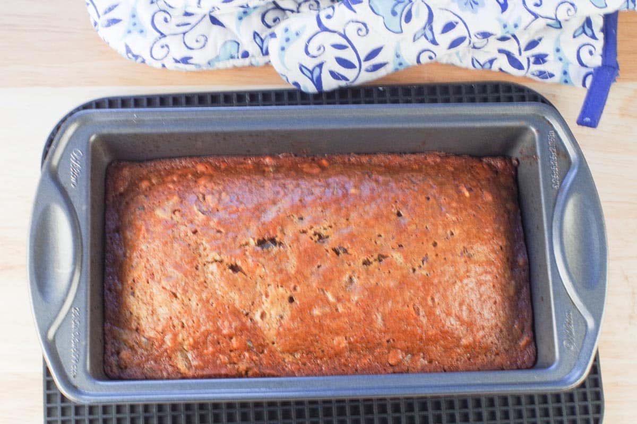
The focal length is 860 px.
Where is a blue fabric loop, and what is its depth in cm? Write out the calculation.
Location: (601, 76)
Edges: (590, 126), (617, 13)
Size in pixels = sqrt((617 - 590)^2 + (126 - 13)^2) = 116 px
Real size: about 7.0 cm
Depth = focal length * real size / size in pixels = 860 * 7.0 / 116 = 51.9 cm
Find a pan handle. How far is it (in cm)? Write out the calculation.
Location: (580, 247)
Edges: (573, 161), (592, 348)
Size in pixels = sqrt((592 - 573)^2 + (348 - 161)^2) = 188 px
Real size: about 10.0 cm
Depth = focal length * real size / size in pixels = 860 * 10.0 / 188 = 45.7 cm
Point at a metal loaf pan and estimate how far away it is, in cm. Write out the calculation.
Location: (318, 134)
Edges: (33, 241), (604, 232)
Size in pixels = sqrt((604 - 33)^2 + (241 - 232)^2) = 571 px
Real size: about 30.7 cm
Depth = focal length * real size / size in pixels = 860 * 30.7 / 571 = 46.2 cm
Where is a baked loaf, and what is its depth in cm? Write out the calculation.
Location: (314, 267)
Edges: (107, 267), (527, 264)
Size in pixels = sqrt((527 - 107)^2 + (267 - 264)^2) = 420 px
Real size: about 23.4 cm
Depth = focal length * real size / size in pixels = 860 * 23.4 / 420 = 47.9 cm
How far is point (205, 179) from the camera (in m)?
0.491
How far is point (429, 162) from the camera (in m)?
0.497
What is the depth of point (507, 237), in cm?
49.2
